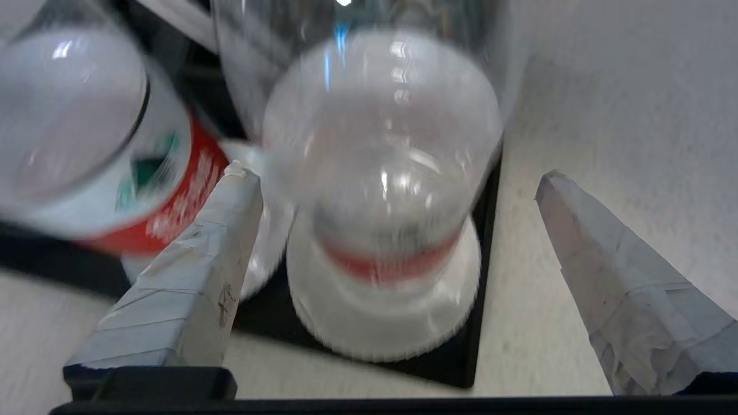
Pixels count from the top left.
(1) what depth is the surface at (31, 352) at
Solution: around 0.170 metres
(2) What is the distance between the surface at (599, 65) and the surface at (31, 352), measured point to point?
Solution: around 0.333 metres
(3) In this image, is the surface at (101, 194) over 0.05 metres away from the camera?
Solution: yes
(4) Is the surface at (643, 211) located more distant from the camera compared to the surface at (599, 65)?
Solution: no
(5) I want to know how far the surface at (334, 370) is from the camera.
Solution: around 0.161 metres
(6) What depth would a depth sensor at the camera report for the surface at (535, 313)?
Solution: around 0.166 metres
(7) distance the surface at (685, 56) and the surface at (535, 313)
Solution: around 0.183 metres
